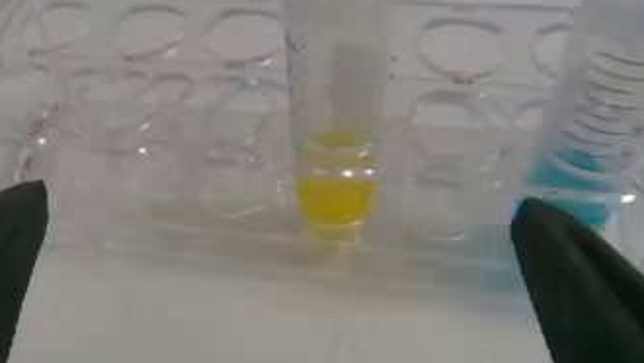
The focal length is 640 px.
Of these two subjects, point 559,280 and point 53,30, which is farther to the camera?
point 53,30

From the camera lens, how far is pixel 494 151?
23.3cm

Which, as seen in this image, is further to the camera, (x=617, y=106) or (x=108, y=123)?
(x=108, y=123)

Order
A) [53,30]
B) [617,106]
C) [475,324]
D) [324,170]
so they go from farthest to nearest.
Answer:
1. [53,30]
2. [475,324]
3. [324,170]
4. [617,106]

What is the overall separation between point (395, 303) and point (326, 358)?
0.04 meters

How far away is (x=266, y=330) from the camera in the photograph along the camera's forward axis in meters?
0.24

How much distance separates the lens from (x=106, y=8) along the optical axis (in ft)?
1.22

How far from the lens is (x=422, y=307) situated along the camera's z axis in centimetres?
24.9

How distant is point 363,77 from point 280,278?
0.10m

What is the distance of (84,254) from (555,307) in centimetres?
20.6

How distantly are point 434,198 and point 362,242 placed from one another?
39mm

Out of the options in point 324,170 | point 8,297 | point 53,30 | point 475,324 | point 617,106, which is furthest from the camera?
point 53,30

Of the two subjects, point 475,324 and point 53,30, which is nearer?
point 475,324

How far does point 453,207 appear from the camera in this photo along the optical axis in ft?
0.78

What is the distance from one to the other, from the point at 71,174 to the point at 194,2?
0.15 meters

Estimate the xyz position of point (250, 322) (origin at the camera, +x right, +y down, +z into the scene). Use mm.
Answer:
(-28, 55, 243)

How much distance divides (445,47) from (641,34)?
18.1 centimetres

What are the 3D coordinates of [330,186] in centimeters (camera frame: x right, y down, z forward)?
(0.2, 0.2, 22.3)

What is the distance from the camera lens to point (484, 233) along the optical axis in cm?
24.6

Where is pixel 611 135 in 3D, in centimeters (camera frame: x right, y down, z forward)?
(7.7, -1.2, 18.5)

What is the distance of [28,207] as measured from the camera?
4.12 inches

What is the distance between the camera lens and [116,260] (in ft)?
0.85

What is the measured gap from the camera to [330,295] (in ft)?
0.82
